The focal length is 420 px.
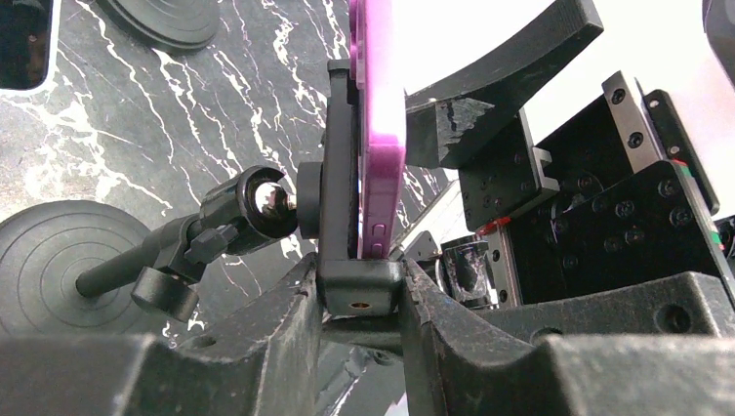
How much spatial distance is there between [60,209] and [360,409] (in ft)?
1.023

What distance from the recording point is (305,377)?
99mm

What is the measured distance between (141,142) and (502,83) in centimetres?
27.2

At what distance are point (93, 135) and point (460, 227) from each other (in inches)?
21.11

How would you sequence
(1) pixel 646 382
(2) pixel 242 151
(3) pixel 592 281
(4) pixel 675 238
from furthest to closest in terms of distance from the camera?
(2) pixel 242 151
(3) pixel 592 281
(4) pixel 675 238
(1) pixel 646 382

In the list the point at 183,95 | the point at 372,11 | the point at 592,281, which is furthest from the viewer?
the point at 183,95

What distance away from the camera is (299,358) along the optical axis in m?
0.090

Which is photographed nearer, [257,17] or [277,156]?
[277,156]

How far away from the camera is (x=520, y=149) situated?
18.9 cm

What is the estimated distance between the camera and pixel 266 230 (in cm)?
18.0

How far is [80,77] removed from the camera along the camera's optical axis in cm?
30.0

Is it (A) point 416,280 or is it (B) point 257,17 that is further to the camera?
(B) point 257,17

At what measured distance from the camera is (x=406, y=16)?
0.667 m

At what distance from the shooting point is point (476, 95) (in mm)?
178

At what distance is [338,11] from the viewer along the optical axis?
597 mm

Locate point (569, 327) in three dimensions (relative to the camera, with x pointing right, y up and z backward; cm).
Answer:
(6.1, -3.6, -12.5)

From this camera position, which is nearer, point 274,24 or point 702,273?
point 702,273

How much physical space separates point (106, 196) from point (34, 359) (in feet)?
0.992

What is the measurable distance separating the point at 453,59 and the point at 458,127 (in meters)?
0.511

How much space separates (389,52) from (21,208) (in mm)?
268

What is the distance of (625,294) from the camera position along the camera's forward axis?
0.117m

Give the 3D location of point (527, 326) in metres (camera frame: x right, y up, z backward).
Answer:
(0.051, -0.037, -0.132)

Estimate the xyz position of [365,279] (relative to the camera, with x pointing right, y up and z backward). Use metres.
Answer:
(0.000, -0.020, -0.117)
